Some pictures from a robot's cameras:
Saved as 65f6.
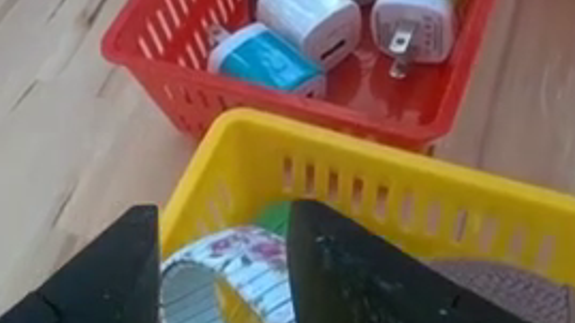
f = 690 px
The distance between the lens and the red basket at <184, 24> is 26.3 cm.
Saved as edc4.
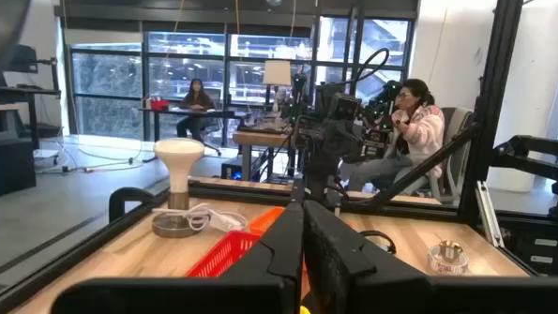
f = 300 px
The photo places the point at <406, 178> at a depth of 70.7 cm.
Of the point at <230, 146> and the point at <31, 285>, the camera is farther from the point at <230, 146>.
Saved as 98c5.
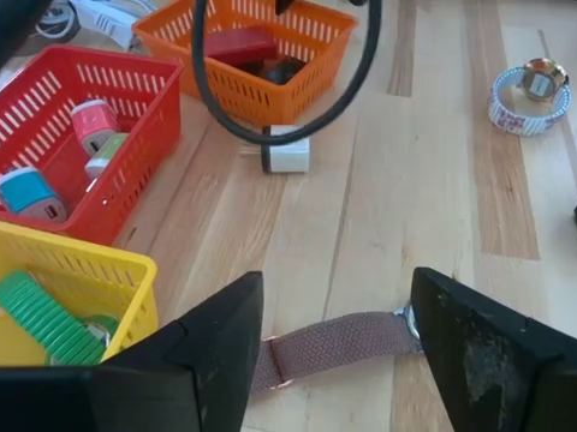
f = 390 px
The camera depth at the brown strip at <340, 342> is 20.2 cm.
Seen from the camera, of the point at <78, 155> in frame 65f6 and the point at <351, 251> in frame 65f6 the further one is the point at <78, 155> in frame 65f6.
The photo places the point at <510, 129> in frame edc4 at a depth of 337.1 cm.
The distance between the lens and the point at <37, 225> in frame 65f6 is 25.3 cm.
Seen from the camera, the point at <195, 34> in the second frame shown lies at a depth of 404.6 cm.
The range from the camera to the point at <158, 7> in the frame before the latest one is 401.5 cm.
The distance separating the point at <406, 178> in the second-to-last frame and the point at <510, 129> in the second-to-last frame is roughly 352.3 cm.
